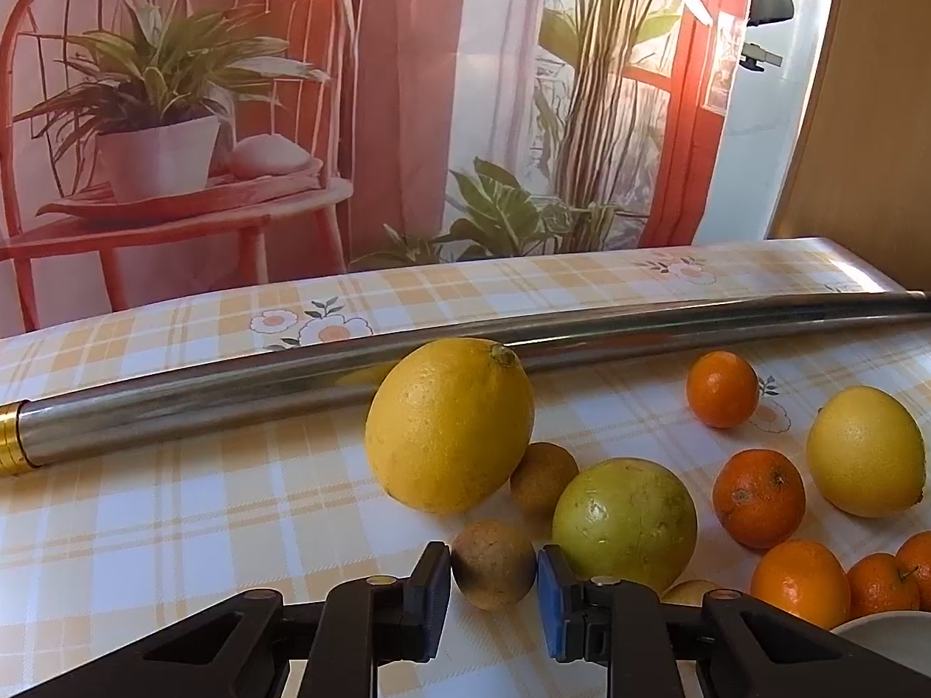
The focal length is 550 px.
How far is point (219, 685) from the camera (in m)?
0.062
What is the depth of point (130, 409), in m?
0.191
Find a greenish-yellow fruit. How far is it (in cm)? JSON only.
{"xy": [623, 524], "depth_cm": 15.7}
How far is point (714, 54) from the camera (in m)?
0.568
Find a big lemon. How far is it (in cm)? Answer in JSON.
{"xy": [448, 429], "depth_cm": 16.4}
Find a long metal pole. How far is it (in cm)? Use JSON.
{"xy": [204, 398], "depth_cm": 20.3}
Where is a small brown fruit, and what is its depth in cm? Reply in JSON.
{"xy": [491, 566], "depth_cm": 13.9}
